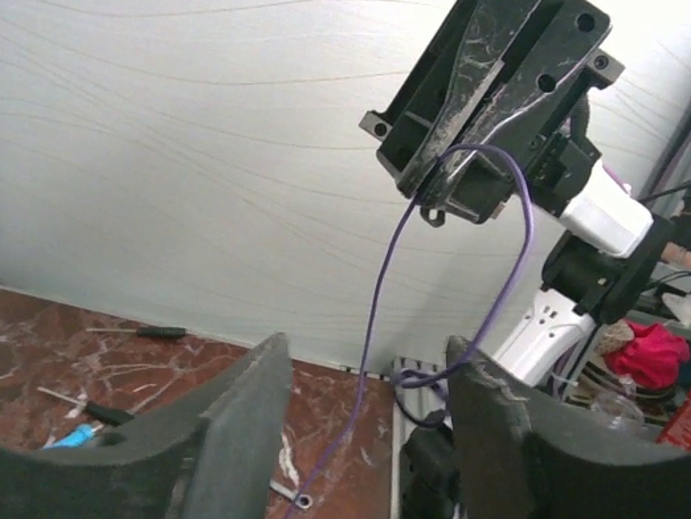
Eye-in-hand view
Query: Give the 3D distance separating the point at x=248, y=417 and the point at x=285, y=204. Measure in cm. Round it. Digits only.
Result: 71
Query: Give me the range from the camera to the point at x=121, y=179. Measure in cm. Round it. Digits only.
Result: 81
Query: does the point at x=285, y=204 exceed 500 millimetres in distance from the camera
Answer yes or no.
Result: Yes
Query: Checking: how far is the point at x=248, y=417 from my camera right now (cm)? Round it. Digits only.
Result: 9
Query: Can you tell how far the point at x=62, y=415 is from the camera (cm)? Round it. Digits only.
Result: 65
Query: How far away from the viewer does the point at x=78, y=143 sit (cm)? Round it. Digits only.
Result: 79
